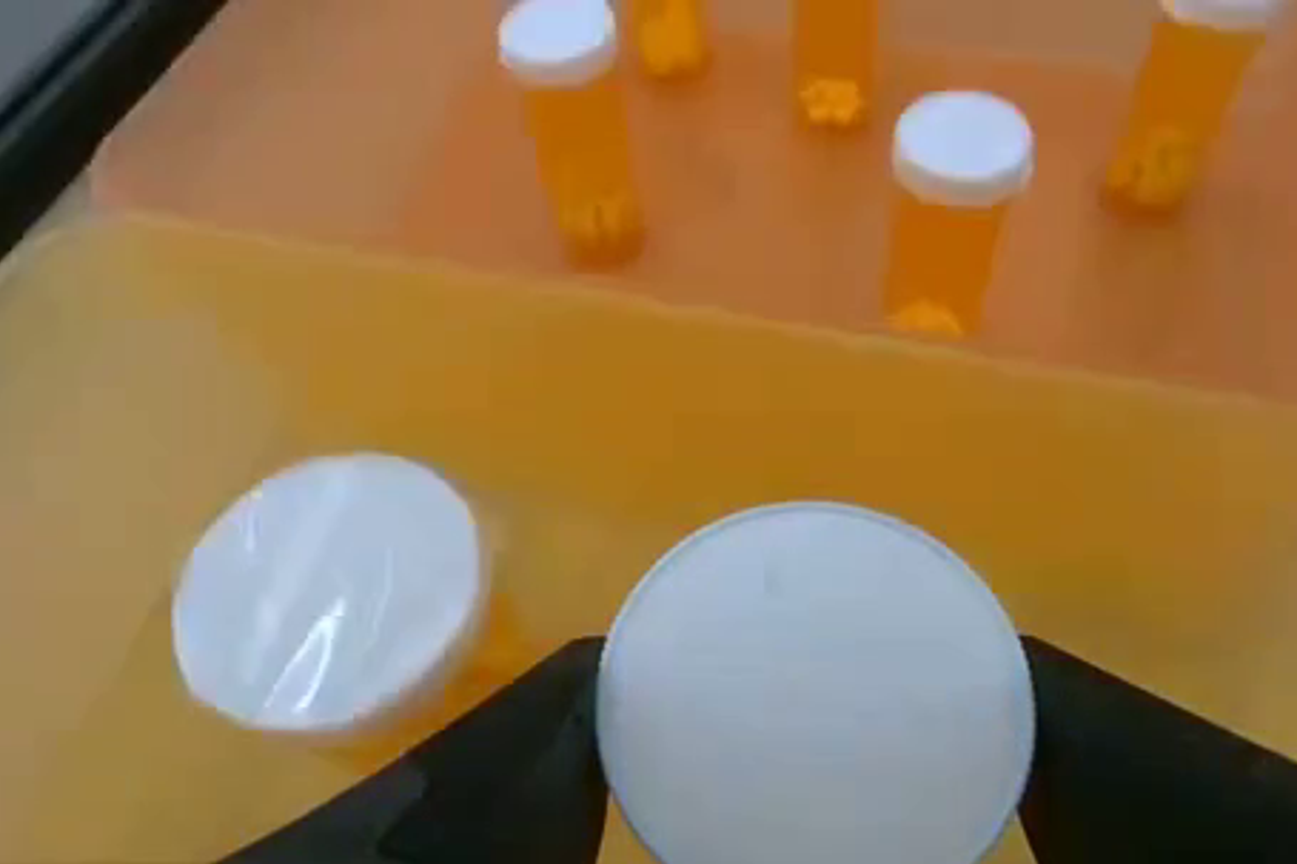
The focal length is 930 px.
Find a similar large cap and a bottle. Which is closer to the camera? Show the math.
Similar large cap: pixel (334, 594), depth ≈ 12.9 cm
Bottle: pixel (810, 711), depth ≈ 9.2 cm
Depths: 9.2 < 12.9
Closer to the camera: bottle
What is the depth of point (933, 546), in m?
0.098
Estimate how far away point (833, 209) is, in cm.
25.6
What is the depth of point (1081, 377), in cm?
14.1
